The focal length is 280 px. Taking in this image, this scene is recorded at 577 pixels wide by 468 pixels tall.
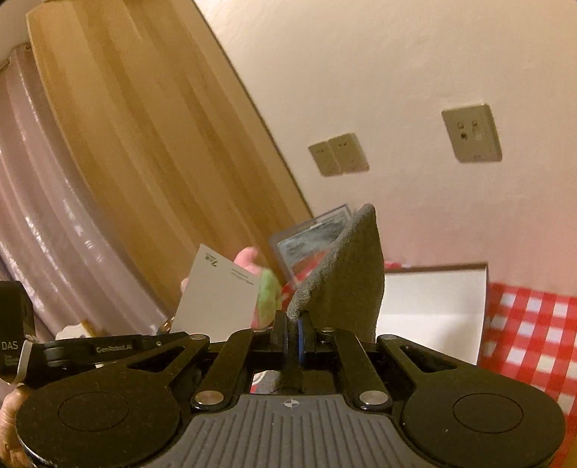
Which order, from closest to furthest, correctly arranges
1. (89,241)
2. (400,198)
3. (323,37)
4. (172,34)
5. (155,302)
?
(323,37), (400,198), (172,34), (89,241), (155,302)

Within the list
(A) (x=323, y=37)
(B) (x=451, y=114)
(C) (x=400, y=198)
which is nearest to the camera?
(B) (x=451, y=114)

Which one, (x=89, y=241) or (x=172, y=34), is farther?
(x=89, y=241)

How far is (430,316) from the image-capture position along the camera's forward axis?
17.73 inches

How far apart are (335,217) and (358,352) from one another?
2.019ft

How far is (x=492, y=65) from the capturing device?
24.8cm

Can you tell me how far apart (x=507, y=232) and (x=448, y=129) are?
199 millimetres

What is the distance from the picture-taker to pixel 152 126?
61.4 centimetres

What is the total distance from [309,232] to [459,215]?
364mm

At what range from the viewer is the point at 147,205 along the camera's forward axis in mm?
628

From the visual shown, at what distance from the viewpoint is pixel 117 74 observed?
0.543 metres

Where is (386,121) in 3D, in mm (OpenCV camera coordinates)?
(178, -208, 460)

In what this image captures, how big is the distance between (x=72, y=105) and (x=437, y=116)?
2.623ft

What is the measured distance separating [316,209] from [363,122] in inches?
14.13

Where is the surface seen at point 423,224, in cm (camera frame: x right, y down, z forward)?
(27.9, -2.3, 53.1)

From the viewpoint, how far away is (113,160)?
0.572 metres

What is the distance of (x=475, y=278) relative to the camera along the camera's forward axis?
1.174 feet

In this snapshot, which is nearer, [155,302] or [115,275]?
[115,275]

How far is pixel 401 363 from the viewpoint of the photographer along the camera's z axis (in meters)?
0.067

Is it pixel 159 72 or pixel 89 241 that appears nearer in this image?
pixel 159 72

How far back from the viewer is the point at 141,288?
1343 mm

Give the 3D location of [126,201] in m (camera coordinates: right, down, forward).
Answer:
(-0.396, -0.085, 0.598)

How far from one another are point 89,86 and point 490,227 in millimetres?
946
